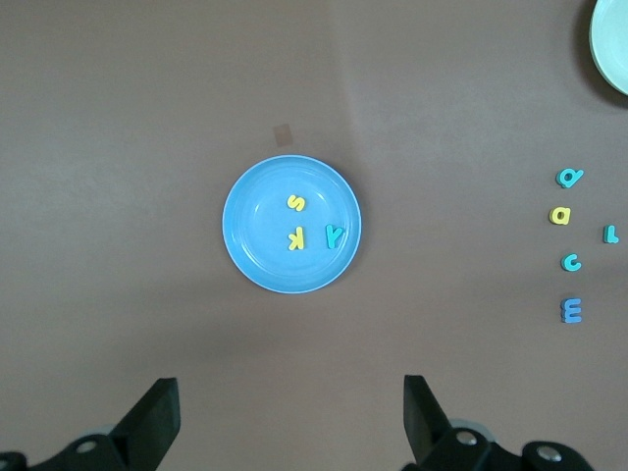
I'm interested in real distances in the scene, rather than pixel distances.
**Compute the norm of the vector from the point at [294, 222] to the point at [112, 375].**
382 millimeters.

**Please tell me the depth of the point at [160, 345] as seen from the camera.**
592 millimeters.

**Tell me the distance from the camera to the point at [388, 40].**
532 millimeters.

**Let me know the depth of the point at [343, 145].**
550 millimeters.

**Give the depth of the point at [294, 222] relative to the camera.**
559 millimeters.

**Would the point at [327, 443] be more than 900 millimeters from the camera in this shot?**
No.

